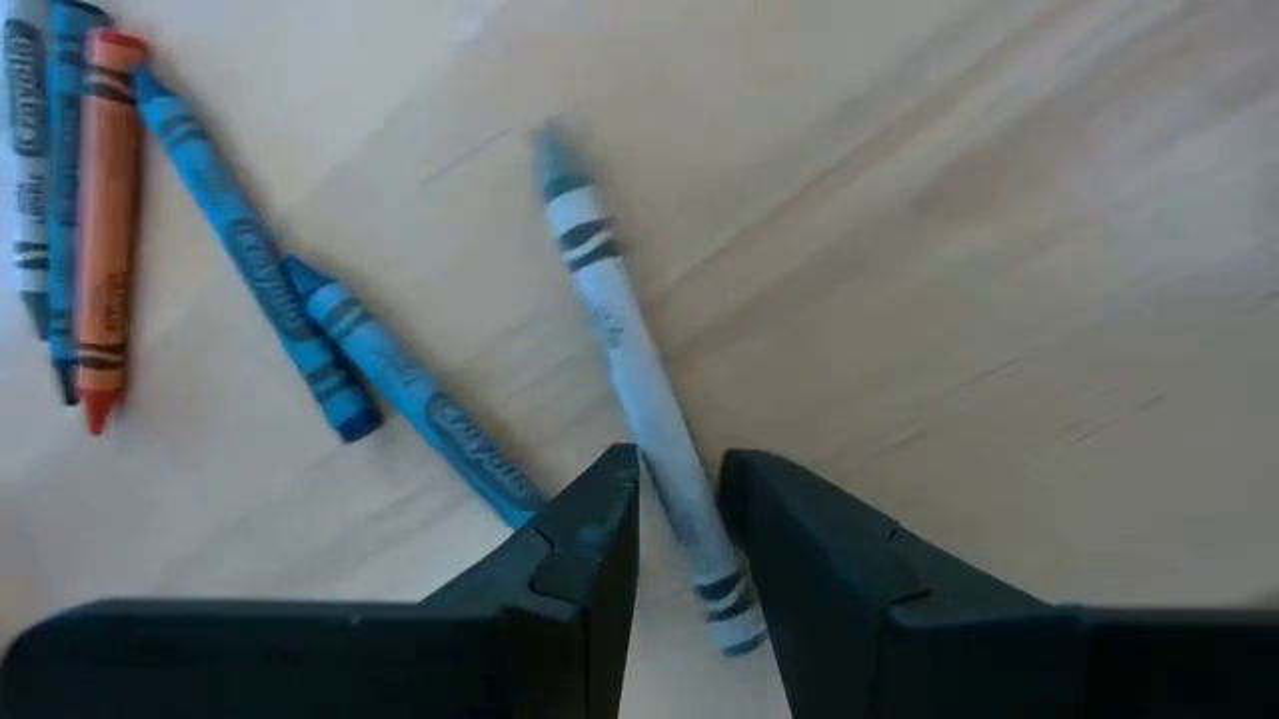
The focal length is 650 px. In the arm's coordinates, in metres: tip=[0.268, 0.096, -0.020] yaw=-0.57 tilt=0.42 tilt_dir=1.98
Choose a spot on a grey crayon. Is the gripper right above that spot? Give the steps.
Grey crayon: pixel (620, 338)
Where the gripper would land: (703, 477)
Gap right in the picture: about -0.011 m
Gap up in the picture: about 0.024 m
Picture right, in the arm's axes = (cos(yaw), sin(yaw)) = (cos(-0.57), sin(-0.57)) = (0.842, -0.540)
Picture up, in the arm's axes = (-sin(yaw), cos(yaw)) = (0.540, 0.842)
Move = gap right * picture right + gap up * picture up = -0.011 * (0.842, -0.540) + 0.024 * (0.540, 0.842) = (0.004, 0.026) m
Goal = tip + move = (0.268, 0.096) + (0.004, 0.026) = (0.272, 0.122) m
Length of the move = sqrt(0.004^2 + 0.026^2) = 0.026 m
Lined up (within 0.02 m)? 0.026 >= 0.02, so no
